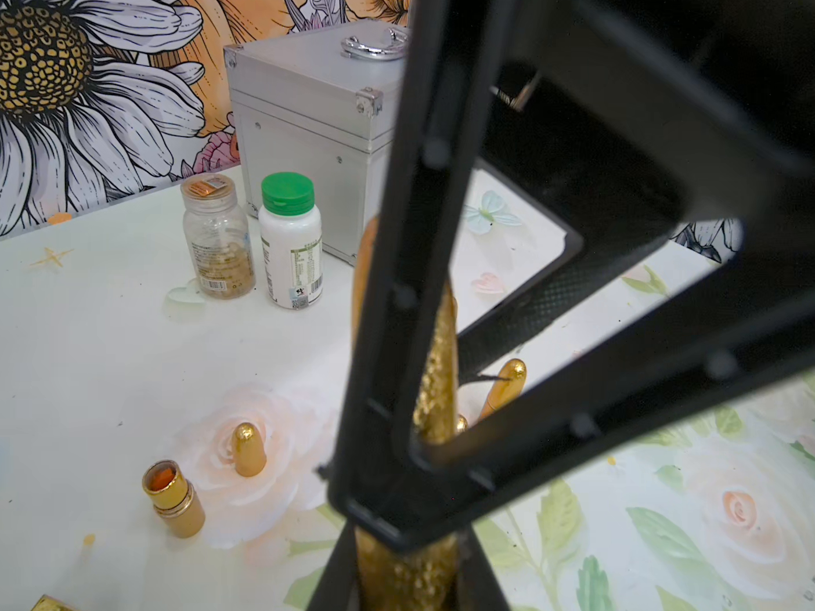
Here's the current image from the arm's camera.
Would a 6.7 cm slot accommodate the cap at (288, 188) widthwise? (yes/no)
Yes
